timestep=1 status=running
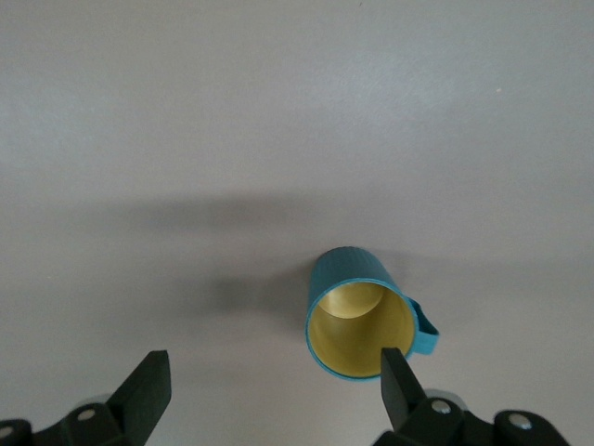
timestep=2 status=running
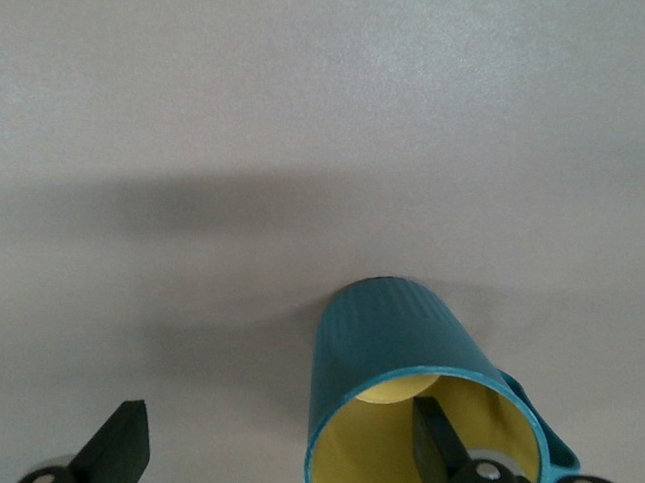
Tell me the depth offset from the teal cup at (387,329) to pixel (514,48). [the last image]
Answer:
Roughly 3.4 cm
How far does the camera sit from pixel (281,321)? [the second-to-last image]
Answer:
Roughly 35.9 cm
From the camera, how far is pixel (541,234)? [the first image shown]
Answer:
Roughly 33.1 cm
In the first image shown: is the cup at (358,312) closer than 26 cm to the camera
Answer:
No
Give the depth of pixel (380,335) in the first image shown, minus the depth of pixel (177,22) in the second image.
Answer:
10.6 cm
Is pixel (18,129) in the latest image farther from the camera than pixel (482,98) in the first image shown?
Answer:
No
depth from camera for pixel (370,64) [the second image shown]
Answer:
Roughly 20.5 cm
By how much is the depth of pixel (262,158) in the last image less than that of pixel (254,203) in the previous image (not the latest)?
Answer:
12.1 cm
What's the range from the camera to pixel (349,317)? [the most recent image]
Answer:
Roughly 19.5 cm
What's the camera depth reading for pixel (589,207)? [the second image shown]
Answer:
Roughly 22.2 cm
